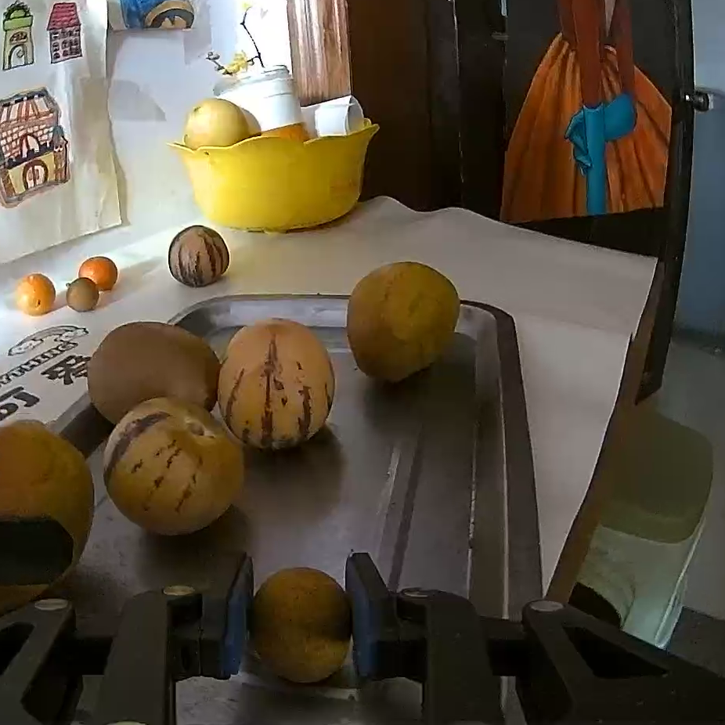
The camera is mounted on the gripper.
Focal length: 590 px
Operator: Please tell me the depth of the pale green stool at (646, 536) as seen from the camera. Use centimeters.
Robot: 53.7 centimeters
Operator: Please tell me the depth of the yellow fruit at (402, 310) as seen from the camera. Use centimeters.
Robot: 25.9 centimeters
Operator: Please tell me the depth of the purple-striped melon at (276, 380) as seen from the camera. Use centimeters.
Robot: 21.9 centimeters
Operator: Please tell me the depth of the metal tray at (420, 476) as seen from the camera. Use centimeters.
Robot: 21.7 centimeters
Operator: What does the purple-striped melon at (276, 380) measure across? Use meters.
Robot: 0.045 meters
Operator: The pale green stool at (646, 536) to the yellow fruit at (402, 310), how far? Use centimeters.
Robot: 45.8 centimeters
